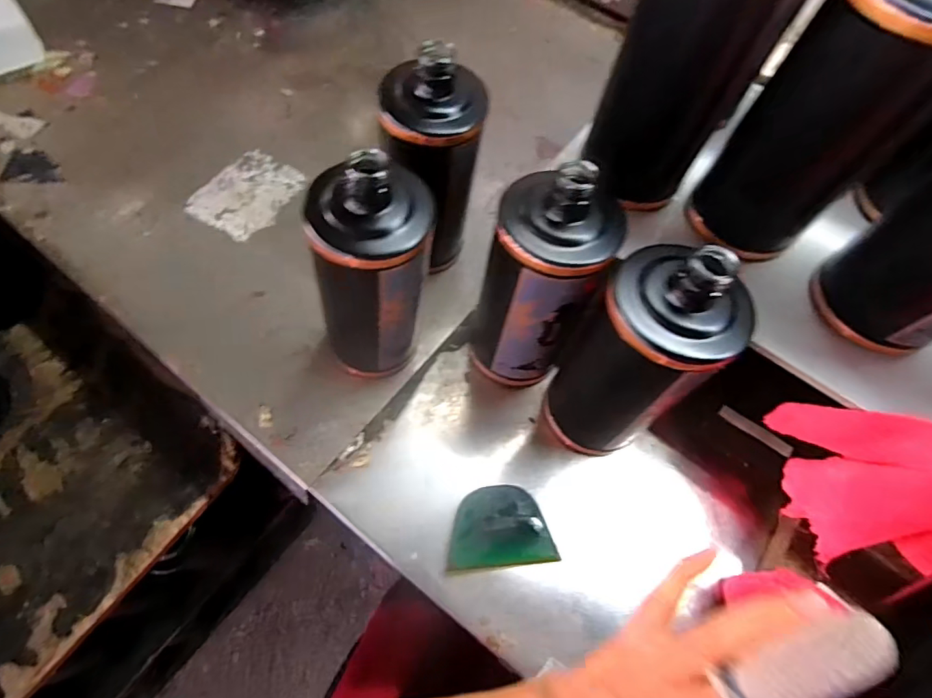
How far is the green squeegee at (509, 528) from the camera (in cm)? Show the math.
Endpoints: (446, 555), (560, 555)
Actual size ≈ 8.5 cm
Apparent size = 560 − 446 = 114 px
Focal length ≈ 500 px
Distance from the camera = focal length × actual size ÷ apparent size = 500 × 8.5 ÷ 114 = 37.3 cm
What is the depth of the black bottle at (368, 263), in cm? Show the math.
Endpoints: (372, 148), (372, 377)
Actual size ≈ 16.5 cm
Apparent size = 377 − 148 = 229 px
Distance from the camera = focal length × actual size ÷ apparent size = 500 × 16.5 ÷ 229 = 36.0 cm
